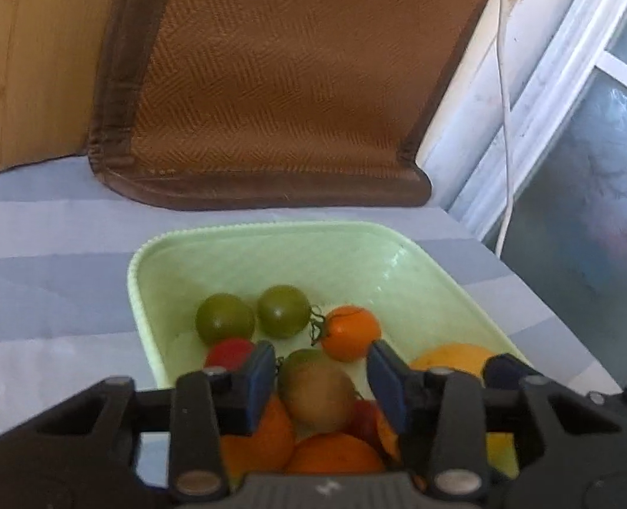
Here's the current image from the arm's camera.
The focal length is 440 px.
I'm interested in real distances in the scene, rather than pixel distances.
| point x=286, y=136 distance from point x=149, y=87 | 14.0 cm. |
| the pale green rectangular plastic tray @ x=152, y=257 z-depth | 17.1 cm. |
| measured depth of the brownish-green oval tomato @ x=320, y=389 | 15.2 cm. |
| nearest pick (point x=286, y=136, the stem @ x=318, y=325) | The stem @ x=318, y=325. |
| farther from camera (the brown woven mat @ x=282, y=51 vs point x=161, y=300) | The brown woven mat @ x=282, y=51. |
